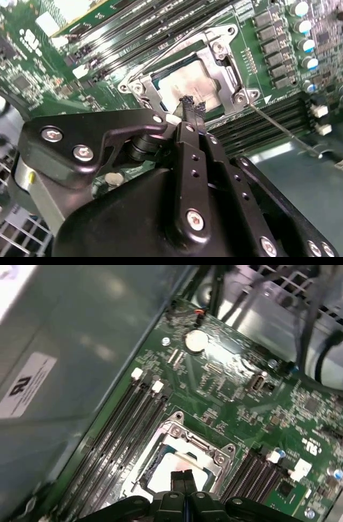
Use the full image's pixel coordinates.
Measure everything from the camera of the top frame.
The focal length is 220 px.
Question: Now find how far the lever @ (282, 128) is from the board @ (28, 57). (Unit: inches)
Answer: 8.7 in

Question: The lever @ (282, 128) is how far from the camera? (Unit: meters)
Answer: 0.194 m

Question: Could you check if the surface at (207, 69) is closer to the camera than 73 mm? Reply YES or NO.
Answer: NO

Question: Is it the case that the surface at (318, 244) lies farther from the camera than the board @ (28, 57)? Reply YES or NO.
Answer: NO

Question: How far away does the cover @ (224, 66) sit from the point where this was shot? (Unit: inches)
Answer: 6.7 in

